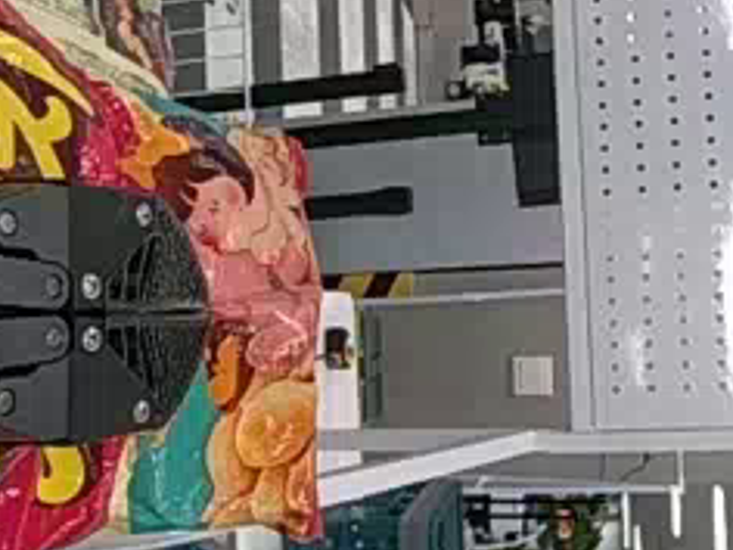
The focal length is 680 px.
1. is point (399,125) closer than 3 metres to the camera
Yes
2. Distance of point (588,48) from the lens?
0.49 metres
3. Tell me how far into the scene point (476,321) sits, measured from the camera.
2.16 metres
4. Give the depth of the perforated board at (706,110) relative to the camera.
0.47 metres
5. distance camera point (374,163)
2.21 metres
